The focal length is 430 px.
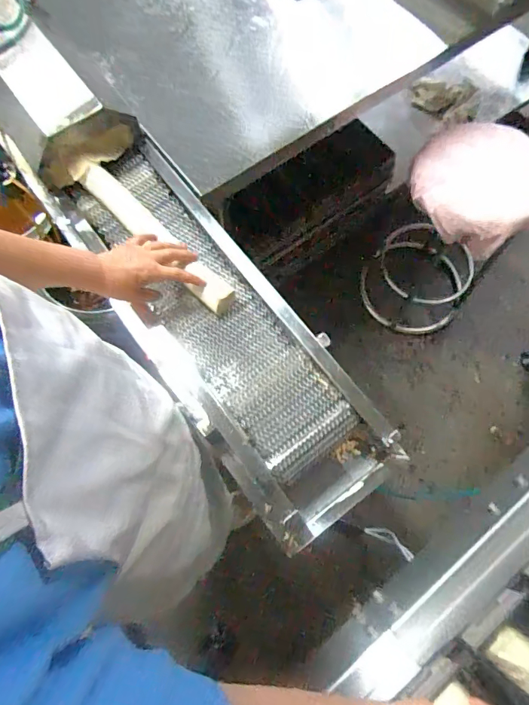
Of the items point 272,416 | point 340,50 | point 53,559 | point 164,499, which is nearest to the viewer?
point 53,559

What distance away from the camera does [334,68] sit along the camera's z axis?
1.343m

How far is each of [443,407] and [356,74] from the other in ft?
3.560

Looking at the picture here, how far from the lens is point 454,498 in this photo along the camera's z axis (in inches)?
49.10

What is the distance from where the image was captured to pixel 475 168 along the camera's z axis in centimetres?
104.3

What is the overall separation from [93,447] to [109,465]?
0.019 m

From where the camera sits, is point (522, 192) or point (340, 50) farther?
point (340, 50)

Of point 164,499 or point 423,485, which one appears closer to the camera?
point 164,499

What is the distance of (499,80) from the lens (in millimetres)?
1674

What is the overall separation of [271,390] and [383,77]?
3.686 feet

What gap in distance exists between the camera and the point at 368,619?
61.8 centimetres

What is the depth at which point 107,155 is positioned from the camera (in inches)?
30.43

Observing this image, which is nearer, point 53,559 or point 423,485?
point 53,559

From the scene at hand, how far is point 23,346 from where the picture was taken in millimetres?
257

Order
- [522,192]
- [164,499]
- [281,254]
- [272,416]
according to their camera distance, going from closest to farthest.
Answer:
[164,499], [272,416], [522,192], [281,254]

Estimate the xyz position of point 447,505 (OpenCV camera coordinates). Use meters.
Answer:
(0.530, 0.441, 1.235)

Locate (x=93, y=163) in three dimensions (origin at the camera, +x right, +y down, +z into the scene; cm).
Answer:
(-30.4, -33.6, 75.9)

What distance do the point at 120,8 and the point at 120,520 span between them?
3.915 ft

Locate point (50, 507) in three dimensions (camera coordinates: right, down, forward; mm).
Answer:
(-119, 86, 238)

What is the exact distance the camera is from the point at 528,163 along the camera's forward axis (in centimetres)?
102.6

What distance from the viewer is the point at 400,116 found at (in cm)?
159.1

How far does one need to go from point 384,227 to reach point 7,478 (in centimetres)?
144.1

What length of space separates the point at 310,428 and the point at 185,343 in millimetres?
244
